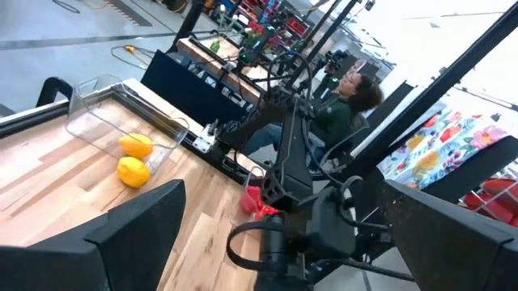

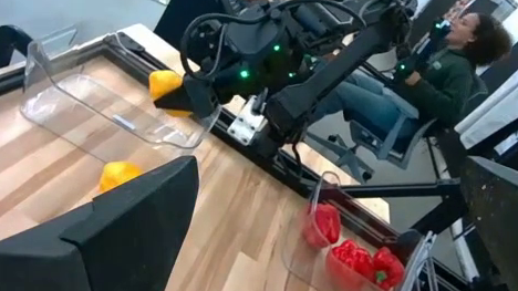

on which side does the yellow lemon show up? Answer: left
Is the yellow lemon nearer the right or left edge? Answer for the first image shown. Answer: left
